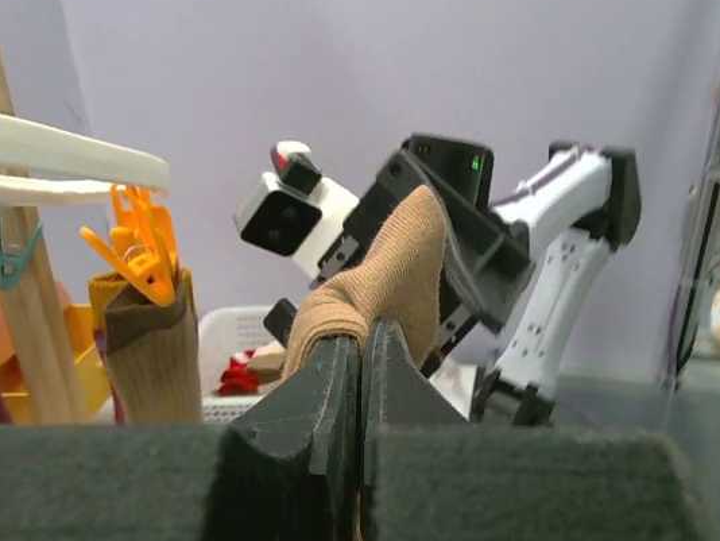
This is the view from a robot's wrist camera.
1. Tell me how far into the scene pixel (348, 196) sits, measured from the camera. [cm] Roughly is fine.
34 cm
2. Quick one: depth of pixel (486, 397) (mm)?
595 mm
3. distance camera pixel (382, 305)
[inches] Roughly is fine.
6 in
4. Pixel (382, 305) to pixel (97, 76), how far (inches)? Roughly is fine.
38 in
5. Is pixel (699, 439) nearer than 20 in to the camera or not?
no
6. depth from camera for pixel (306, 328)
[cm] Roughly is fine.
14 cm
